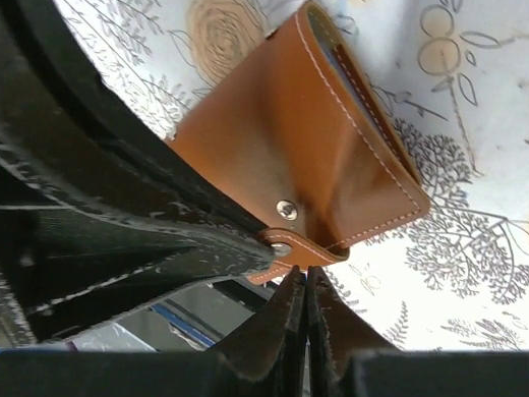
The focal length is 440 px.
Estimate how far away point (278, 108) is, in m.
0.151
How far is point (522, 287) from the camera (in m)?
0.163
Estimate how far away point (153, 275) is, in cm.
14.3
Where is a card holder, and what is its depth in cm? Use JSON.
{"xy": [288, 138], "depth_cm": 15.5}
